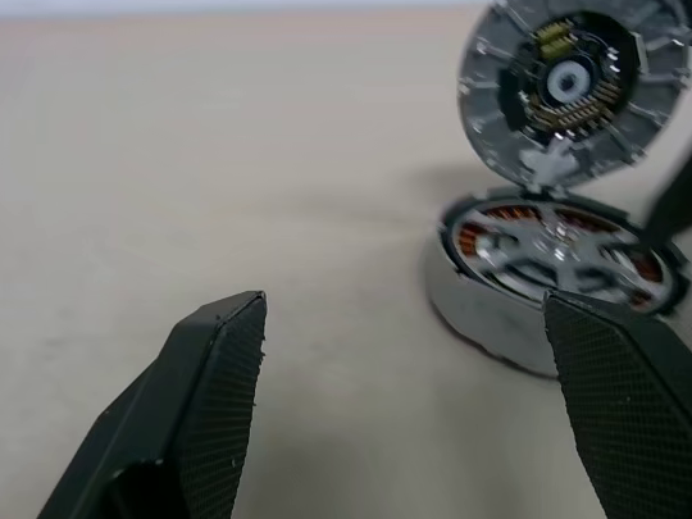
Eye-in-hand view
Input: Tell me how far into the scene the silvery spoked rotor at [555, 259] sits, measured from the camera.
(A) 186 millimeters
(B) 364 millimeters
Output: A
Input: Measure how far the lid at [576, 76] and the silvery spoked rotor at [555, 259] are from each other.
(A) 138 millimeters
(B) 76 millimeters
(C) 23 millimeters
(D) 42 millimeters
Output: B
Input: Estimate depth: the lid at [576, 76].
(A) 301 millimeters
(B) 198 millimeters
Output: B
